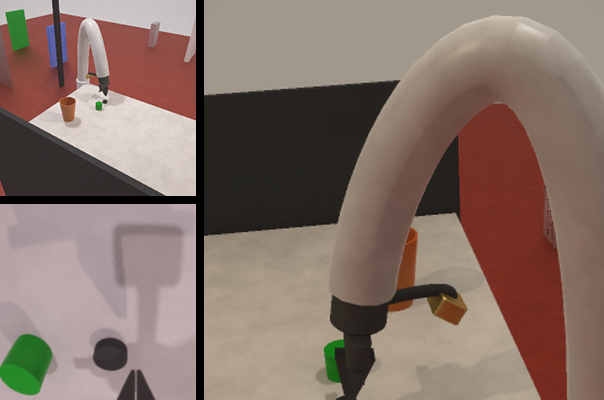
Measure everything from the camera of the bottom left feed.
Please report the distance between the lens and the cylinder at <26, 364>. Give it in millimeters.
Depth: 141 millimeters.
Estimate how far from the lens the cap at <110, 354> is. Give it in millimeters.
About 153 millimeters.
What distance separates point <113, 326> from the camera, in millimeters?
Somewhere near 153 millimeters.
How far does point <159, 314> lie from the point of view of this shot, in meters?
Approximately 0.141 meters.
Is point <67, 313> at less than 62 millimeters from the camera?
No
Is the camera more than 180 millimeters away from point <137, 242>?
No
